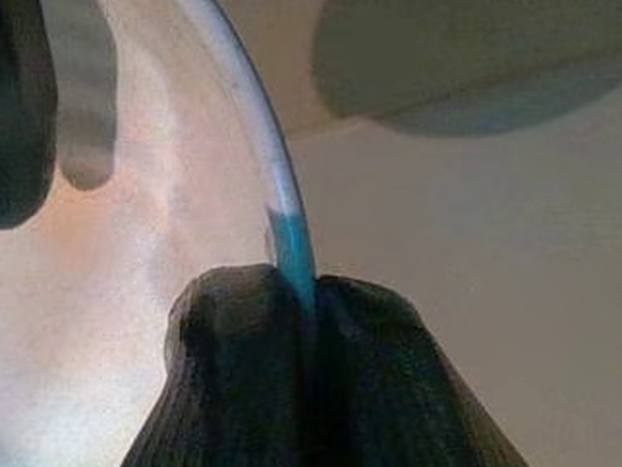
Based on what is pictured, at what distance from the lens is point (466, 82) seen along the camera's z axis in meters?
0.55

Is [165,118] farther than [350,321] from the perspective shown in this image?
Yes

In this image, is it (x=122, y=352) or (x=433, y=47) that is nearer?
(x=122, y=352)

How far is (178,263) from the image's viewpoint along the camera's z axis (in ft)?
0.44

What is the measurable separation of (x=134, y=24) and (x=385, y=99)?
39.1cm

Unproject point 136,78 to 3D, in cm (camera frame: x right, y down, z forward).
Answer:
(-3.0, -2.6, 13.1)

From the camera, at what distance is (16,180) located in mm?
131

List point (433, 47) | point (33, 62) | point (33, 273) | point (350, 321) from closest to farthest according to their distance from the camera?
point (350, 321), point (33, 62), point (33, 273), point (433, 47)

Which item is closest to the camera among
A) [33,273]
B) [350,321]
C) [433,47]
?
[350,321]

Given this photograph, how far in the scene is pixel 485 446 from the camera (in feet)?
0.22

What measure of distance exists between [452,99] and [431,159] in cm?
5.0

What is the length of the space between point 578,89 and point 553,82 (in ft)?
0.10

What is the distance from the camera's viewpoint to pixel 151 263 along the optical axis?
0.14 metres

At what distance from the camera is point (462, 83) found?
54.5 centimetres

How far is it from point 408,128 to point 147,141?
0.39 m

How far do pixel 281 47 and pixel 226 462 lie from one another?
0.42 meters

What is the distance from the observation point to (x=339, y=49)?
0.49 meters

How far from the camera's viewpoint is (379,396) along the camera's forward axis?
0.231 feet

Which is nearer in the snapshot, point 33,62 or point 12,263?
point 33,62

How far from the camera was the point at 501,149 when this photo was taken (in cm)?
55.7

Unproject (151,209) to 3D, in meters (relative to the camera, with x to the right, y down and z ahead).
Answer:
(-0.029, -0.004, 0.138)

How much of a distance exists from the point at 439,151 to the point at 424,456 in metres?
0.47

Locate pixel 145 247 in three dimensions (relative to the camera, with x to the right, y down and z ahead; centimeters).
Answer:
(-3.0, 0.3, 14.0)
